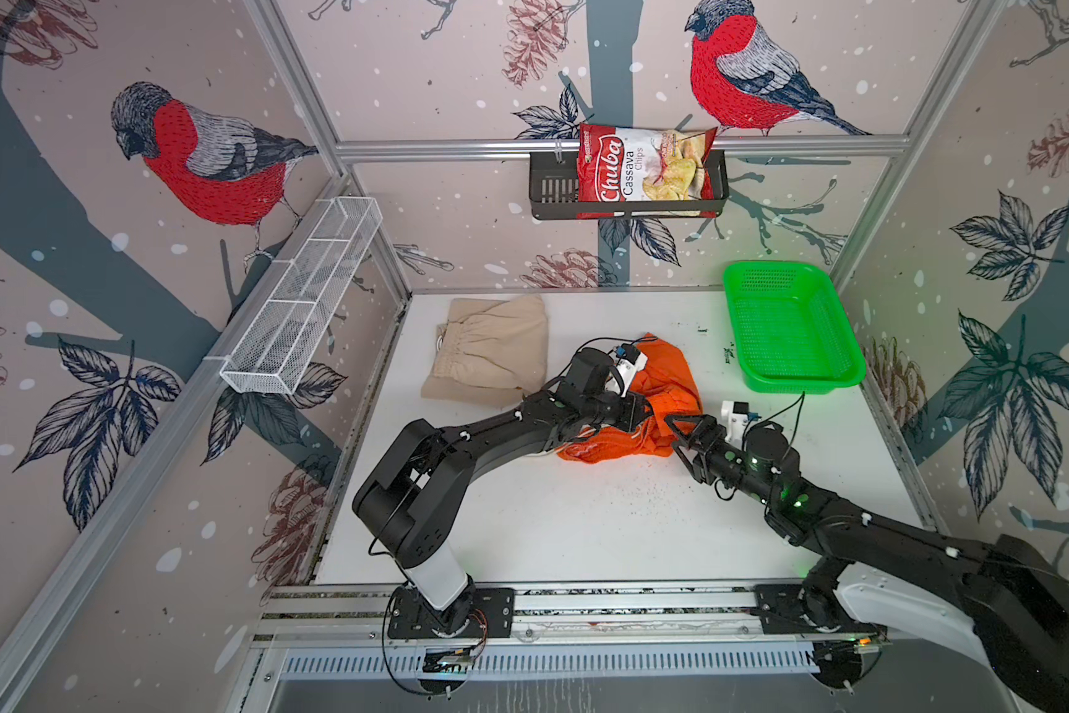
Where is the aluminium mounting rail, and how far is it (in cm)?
(542, 612), 76.2 cm
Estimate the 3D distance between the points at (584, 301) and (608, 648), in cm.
82.2
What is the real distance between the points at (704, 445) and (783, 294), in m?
0.63
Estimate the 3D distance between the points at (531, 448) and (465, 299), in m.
0.69
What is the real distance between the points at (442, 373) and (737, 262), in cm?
80.3
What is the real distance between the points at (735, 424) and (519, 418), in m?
0.39
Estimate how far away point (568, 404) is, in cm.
69.9
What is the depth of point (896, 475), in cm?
90.4
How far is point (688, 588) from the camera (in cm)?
78.0
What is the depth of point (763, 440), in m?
0.65
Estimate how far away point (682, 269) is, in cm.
123.8
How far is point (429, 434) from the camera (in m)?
0.49
